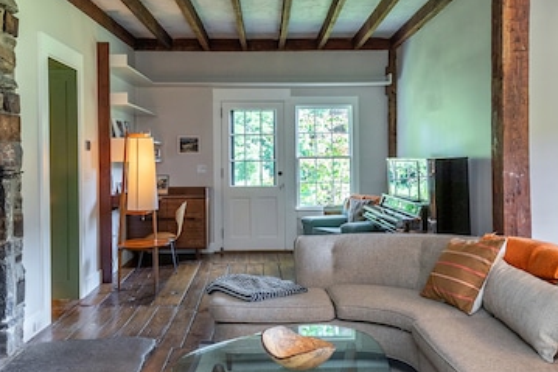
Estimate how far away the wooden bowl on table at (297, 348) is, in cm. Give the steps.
Edges: (261, 334), (330, 358)
Actual size ≈ 32.4 cm
Size in the image = √((330 - 261)² + (358 - 334)²) = 73 px
Focal length ≈ 480 px
Depth = focal length × actual size / size in the image = 480 × 32.4 / 73 = 213.0 cm
